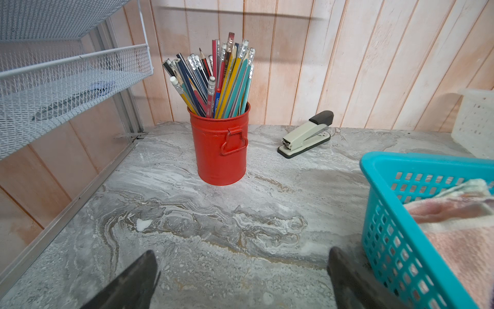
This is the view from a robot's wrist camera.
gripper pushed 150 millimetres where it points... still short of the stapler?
Yes.

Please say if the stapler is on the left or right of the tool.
Right.

